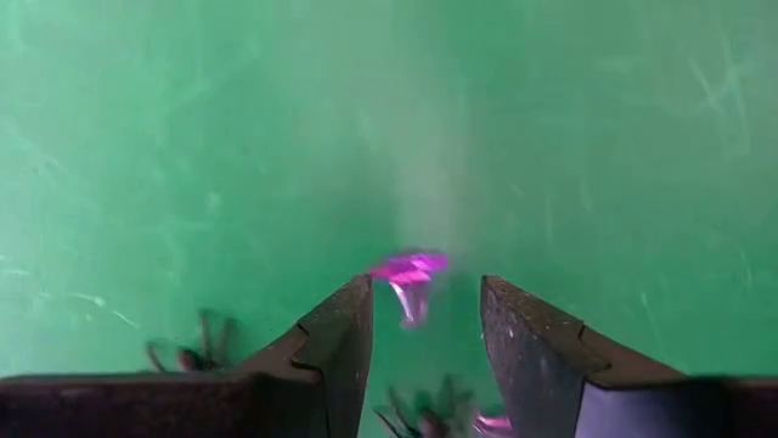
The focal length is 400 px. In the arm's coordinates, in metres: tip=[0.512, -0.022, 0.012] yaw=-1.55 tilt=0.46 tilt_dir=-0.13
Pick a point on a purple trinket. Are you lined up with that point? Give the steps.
Purple trinket: pixel (411, 273)
Going straight down, the gripper lands at: (423, 288)
Offset right in the image ~ -0.004 m
Offset up in the image ~ 0.005 m
Image right, in the arm's axes = (cos(yaw), sin(yaw)) = (cos(-1.55), sin(-1.55)) = (0.021, -1.000)
Image up, in the arm's axes = (-sin(yaw), cos(yaw)) = (1.000, 0.021)
Move = offset right * image right + offset up * image up = -0.004 * (0.021, -1.000) + 0.005 * (1.000, 0.021) = (0.005, 0.004) m
New position = tip + move = (0.512, -0.022) + (0.005, 0.004) = (0.517, -0.018) m
Distance to move = sqrt(0.005**2 + 0.004**2) = 0.006 m
Lined up (within 0.02 m)? 0.006 < 0.02, so yes
